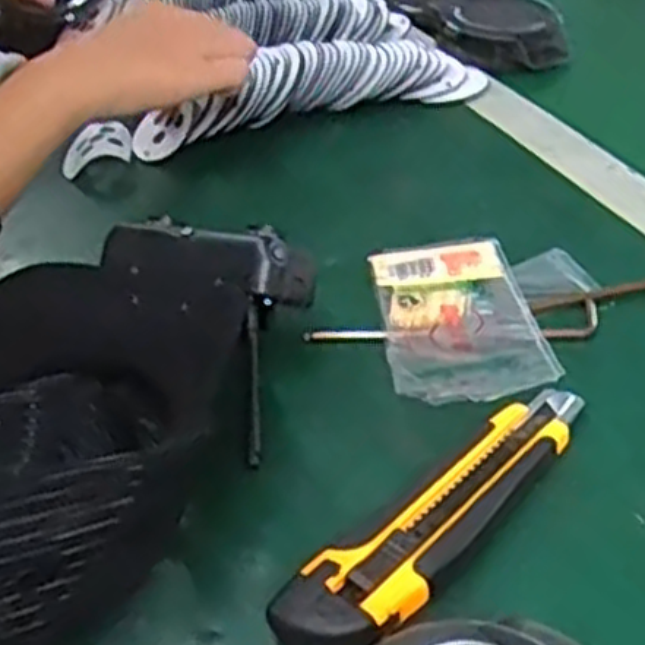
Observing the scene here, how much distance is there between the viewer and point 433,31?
0.74 meters

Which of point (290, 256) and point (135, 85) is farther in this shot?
point (135, 85)

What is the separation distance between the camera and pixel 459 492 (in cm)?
38.3

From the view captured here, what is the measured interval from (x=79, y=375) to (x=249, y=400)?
0.237 feet

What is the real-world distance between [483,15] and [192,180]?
0.27m

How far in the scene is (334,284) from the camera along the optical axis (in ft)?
1.70

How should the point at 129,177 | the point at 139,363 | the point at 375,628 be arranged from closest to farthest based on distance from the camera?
1. the point at 375,628
2. the point at 139,363
3. the point at 129,177

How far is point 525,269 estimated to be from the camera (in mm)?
502

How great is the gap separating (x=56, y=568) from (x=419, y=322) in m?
0.20

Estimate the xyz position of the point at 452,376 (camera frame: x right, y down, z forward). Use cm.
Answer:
(5.6, 2.3, 42.8)

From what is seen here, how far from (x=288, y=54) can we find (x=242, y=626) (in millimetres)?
403

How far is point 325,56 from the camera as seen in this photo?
26.22 inches

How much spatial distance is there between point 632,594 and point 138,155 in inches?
16.51

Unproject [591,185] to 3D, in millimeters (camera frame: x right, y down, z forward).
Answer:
(156, -80, 572)

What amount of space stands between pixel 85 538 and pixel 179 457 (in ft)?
0.14

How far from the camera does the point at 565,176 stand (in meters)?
0.58

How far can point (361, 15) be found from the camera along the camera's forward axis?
0.71 meters

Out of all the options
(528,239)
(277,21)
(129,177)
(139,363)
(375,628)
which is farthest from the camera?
(277,21)

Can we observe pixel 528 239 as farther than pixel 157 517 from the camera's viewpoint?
Yes

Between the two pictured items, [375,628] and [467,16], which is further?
[467,16]

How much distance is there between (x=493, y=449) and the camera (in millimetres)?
401

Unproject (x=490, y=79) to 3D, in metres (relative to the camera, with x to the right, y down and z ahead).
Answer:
(0.117, -0.169, 0.690)

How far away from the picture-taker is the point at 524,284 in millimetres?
491
